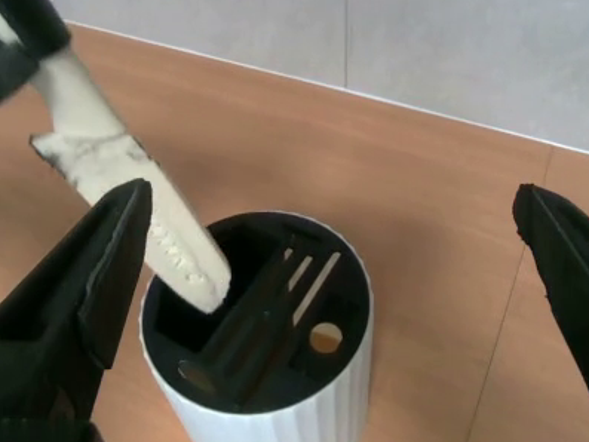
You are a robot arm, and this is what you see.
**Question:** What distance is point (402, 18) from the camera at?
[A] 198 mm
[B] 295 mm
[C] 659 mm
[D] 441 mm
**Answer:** [C] 659 mm

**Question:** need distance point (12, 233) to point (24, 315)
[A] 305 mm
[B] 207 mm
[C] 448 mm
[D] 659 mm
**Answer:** [D] 659 mm

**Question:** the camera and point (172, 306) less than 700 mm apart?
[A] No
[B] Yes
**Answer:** [B] Yes

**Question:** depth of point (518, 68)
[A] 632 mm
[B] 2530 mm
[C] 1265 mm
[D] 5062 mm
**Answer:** [A] 632 mm

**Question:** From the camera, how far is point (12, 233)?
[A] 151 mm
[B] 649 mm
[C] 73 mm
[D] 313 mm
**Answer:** [B] 649 mm

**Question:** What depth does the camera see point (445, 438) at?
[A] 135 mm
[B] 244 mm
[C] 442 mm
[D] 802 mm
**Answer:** [C] 442 mm

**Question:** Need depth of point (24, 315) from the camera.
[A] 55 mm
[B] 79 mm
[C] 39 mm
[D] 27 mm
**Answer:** [B] 79 mm

